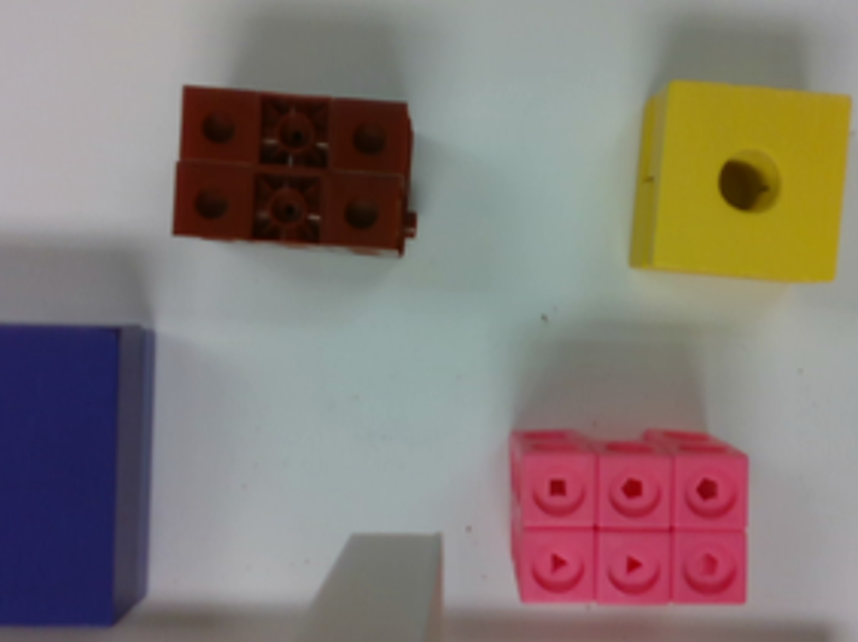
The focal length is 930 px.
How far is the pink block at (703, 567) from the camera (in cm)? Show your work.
Actual size: about 1.9 cm
Edges: (673, 567), (746, 567)
Size in the image = 746 - 673 = 73 px
Distance from the camera = focal length * actual size / size in the image = 930 * 1.9 / 73 = 24.2 cm
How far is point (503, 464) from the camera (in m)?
0.280
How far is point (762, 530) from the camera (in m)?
0.285
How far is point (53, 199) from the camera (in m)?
0.272
